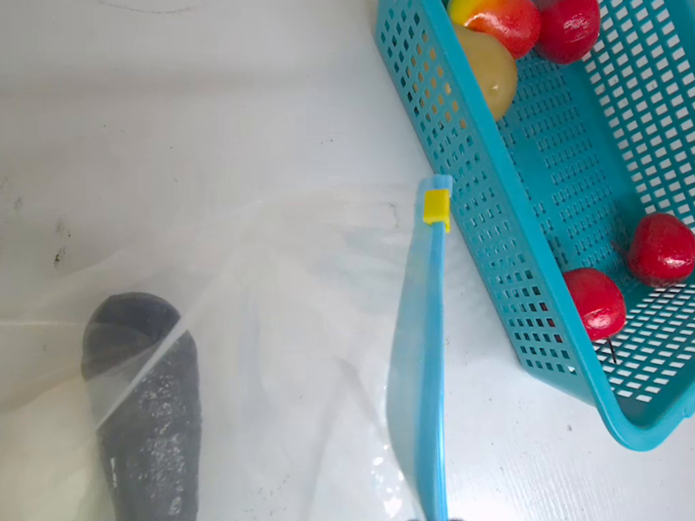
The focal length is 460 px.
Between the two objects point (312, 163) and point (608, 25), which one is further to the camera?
point (608, 25)

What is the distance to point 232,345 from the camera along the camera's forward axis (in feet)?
0.920

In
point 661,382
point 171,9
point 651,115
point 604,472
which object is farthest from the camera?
point 651,115

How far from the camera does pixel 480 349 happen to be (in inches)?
12.97

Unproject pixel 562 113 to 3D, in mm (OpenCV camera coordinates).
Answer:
(200, -128, 402)

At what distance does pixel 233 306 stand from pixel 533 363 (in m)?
0.206

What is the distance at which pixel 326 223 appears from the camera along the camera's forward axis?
0.313m

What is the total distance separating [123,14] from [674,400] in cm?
39.3

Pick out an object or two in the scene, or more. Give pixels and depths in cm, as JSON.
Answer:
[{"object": "limp bag", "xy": [291, 318], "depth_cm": 29.3}]

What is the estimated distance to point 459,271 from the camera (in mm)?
337

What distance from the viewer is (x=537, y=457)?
1.070 ft

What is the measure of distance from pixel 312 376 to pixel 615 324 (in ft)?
0.704

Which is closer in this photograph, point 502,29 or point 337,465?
point 337,465

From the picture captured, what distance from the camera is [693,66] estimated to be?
1.104 ft

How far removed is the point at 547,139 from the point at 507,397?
21.7 cm

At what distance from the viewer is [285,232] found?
11.91 inches

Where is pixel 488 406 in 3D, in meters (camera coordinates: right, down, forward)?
(0.105, 0.102, 0.322)

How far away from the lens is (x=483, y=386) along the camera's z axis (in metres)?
0.325
